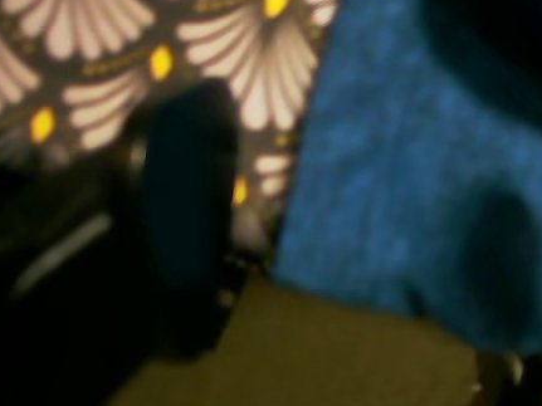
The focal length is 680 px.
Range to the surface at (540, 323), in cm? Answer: Roughly 13.1 centimeters
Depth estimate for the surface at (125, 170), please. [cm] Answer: Roughly 8.4 centimeters
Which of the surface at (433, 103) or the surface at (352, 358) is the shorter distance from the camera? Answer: The surface at (433, 103)
